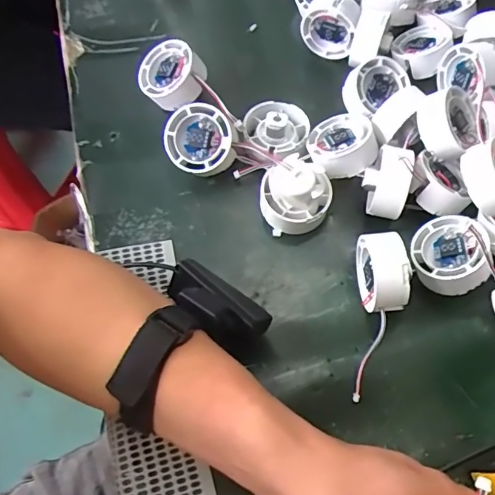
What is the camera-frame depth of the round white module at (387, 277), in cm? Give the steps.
Edges: (385, 232), (386, 312)
Physical size across the view ≈ 5.6 cm
Apparent size = √((386 − 385)² + (312 − 232)²) = 80 px
Focal length ≈ 480 px
Distance from the camera = focal length × physical size ÷ apparent size = 480 × 5.6 ÷ 80 = 33.6 cm
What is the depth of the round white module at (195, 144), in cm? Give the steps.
Edges: (163, 139), (238, 139)
Physical size across the view ≈ 6.1 cm
Apparent size = 238 − 163 = 75 px
Distance from the camera = focal length × physical size ÷ apparent size = 480 × 6.1 ÷ 75 = 39.0 cm
